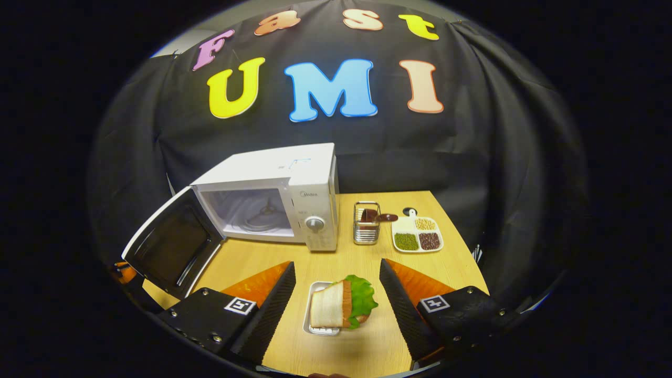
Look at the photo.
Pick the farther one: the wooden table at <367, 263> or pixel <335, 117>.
Pixel <335, 117>.
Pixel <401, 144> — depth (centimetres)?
63.4 centimetres.
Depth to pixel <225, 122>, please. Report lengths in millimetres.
568 millimetres.
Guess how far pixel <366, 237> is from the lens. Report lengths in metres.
0.463 metres.
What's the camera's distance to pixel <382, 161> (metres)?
0.675 metres.
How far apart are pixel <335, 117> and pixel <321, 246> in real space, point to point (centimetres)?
52.4 centimetres.
